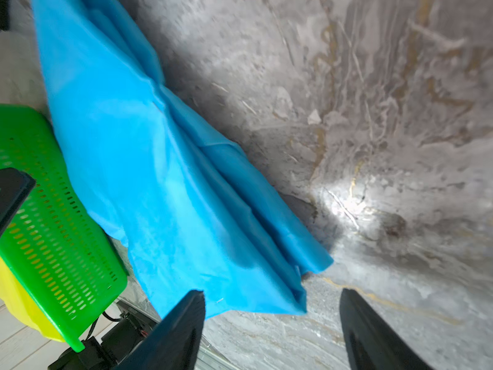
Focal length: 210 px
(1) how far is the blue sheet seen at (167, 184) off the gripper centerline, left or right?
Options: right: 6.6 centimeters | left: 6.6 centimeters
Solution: left: 6.6 centimeters
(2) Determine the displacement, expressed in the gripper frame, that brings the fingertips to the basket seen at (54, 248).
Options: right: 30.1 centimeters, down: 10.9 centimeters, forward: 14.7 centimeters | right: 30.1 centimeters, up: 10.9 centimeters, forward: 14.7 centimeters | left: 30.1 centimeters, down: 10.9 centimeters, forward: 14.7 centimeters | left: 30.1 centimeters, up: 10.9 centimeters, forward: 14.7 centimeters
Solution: left: 30.1 centimeters, down: 10.9 centimeters, forward: 14.7 centimeters
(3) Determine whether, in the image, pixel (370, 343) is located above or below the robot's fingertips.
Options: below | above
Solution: below
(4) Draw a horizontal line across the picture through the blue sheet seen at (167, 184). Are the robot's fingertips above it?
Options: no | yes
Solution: no
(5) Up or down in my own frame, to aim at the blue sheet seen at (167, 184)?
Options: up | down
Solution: up
